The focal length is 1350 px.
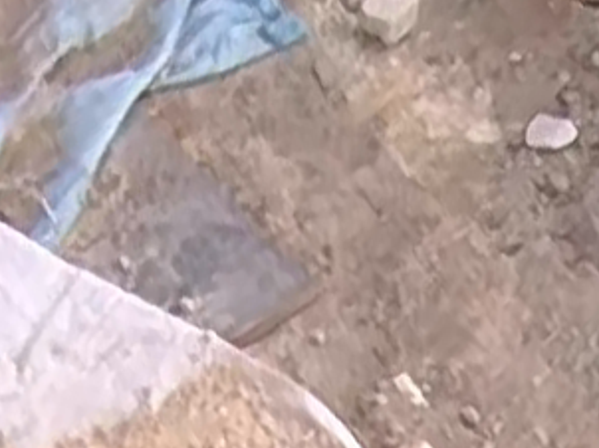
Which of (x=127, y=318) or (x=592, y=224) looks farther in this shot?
(x=592, y=224)

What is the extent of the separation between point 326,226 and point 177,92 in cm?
17.3

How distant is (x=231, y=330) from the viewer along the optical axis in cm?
85.7

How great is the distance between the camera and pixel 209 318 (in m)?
0.856

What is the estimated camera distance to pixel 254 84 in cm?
104.1

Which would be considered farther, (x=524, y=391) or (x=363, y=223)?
(x=363, y=223)

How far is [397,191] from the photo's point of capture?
3.170ft

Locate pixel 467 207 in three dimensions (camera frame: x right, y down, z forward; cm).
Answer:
(11.9, -1.2, 95.6)

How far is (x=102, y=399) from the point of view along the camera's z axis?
81.2cm

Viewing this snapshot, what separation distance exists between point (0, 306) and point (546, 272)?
1.159ft

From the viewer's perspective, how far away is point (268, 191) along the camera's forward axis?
0.959 meters

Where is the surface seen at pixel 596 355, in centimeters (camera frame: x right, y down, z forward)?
(19.0, 8.5, 86.3)

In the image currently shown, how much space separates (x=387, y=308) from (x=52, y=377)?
8.60 inches

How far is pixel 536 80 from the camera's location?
3.469ft

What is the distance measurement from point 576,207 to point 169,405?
12.92 inches

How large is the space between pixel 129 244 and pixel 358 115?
0.726 feet

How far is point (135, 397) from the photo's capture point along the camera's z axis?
2.684ft

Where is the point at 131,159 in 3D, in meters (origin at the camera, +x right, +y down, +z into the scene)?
(-0.116, -0.045, 0.955)

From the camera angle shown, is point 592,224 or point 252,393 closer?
point 252,393

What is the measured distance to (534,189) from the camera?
970mm

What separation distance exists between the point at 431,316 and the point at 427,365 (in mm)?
39
